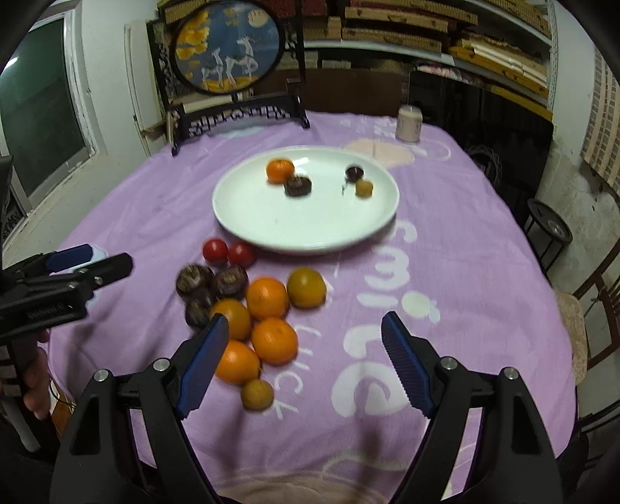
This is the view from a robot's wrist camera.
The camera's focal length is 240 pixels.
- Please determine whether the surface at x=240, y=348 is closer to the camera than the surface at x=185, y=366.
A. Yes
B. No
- B
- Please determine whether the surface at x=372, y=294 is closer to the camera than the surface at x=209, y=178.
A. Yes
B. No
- A
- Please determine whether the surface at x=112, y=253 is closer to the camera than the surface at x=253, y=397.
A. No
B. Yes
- A
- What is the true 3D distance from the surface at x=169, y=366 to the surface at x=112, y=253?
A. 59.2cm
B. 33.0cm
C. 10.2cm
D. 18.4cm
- B
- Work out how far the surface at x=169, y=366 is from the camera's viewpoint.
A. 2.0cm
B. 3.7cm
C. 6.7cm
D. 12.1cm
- C
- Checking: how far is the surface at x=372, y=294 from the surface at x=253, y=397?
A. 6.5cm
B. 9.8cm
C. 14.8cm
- C
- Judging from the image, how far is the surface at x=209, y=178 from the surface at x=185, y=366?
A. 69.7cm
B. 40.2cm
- B
